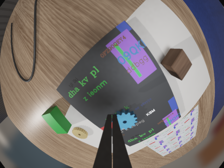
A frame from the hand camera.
Prompt: What's the range from the camera to the point at (19, 86)?
Response: Approx. 154 millimeters

Prompt: In three-dimensional space, how far apart are the cube located at (177, 63) and the book located at (121, 85)?
Response: Approx. 88 millimeters

Prompt: How far is the point at (162, 95) away from the gear located at (127, 117)?
Response: Approx. 76 millimeters

Prompt: dist the block located at (56, 120) to the point at (19, 86)?
Response: Approx. 187 millimeters

